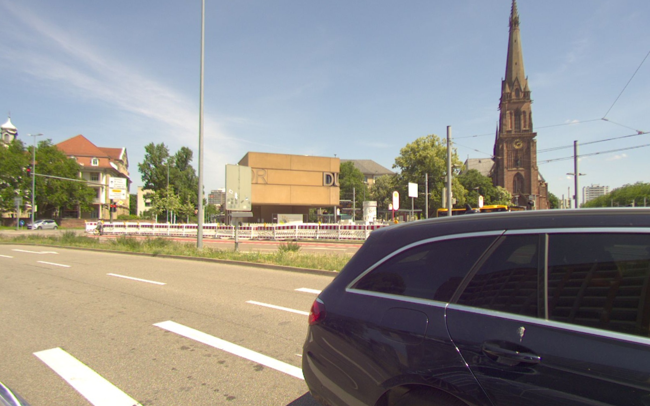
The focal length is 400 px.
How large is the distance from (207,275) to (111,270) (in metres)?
3.47

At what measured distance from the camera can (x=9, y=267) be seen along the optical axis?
13635 millimetres

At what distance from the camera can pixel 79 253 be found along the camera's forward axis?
18955 mm

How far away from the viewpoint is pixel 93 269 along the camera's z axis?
12.4 metres

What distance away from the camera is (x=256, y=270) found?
11.1m

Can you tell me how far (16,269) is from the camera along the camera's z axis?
42.4ft

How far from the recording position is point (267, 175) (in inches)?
1510

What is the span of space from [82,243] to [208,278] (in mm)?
17108

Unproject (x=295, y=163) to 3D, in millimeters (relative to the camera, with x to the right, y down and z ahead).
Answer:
(-2954, -3746, 39284)

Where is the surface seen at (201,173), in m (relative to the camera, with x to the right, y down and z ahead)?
(-4.94, -1.15, 16.33)

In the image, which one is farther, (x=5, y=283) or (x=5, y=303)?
(x=5, y=283)

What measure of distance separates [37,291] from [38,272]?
398cm

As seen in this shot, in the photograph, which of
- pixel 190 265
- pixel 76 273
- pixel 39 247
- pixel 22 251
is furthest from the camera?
pixel 39 247

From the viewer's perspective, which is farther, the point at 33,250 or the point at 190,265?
the point at 33,250

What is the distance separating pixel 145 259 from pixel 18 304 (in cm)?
784

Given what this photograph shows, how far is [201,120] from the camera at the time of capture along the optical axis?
1644cm

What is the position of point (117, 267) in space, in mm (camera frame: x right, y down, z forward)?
(-6437, 1942, 12703)

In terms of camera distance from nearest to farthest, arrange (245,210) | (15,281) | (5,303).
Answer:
(5,303) → (15,281) → (245,210)

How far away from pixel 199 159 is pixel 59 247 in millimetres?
10964

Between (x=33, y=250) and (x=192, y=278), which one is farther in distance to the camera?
(x=33, y=250)

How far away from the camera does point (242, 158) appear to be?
40793 mm

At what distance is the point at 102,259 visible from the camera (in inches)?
609

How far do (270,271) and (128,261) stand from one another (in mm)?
6776
